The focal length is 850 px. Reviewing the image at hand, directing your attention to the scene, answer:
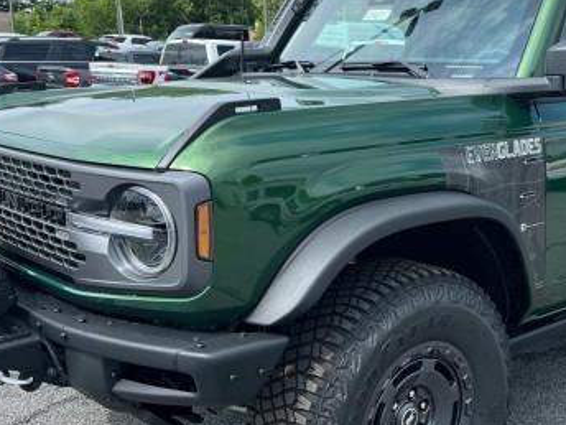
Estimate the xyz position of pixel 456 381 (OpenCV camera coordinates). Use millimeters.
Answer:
(561, 546, 2706)

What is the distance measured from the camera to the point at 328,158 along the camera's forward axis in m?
2.38

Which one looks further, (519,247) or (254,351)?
(519,247)

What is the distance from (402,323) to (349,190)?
1.37 ft

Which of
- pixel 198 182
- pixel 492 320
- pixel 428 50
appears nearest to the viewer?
pixel 198 182

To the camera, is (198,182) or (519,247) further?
(519,247)

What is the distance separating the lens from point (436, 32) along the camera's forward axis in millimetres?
3359

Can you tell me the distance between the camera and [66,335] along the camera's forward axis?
2391 millimetres

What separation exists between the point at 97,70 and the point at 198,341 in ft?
46.8

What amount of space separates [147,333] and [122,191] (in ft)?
1.26

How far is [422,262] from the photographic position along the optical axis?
2.76 metres

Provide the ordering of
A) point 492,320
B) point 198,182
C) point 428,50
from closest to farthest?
point 198,182, point 492,320, point 428,50

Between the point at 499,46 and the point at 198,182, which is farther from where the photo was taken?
the point at 499,46

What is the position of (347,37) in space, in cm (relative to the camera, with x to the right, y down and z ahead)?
(28, -77, 371)

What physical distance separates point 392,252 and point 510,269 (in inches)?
18.5

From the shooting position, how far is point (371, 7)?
3.75m

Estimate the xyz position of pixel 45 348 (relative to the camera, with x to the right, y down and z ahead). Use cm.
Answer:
(-67, 39, 250)

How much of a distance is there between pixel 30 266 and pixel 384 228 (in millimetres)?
1148

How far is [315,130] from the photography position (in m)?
2.39

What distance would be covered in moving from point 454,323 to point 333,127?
2.36 ft

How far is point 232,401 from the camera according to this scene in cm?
221

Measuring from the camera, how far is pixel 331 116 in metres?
2.46

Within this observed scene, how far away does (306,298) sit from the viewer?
2.24 metres
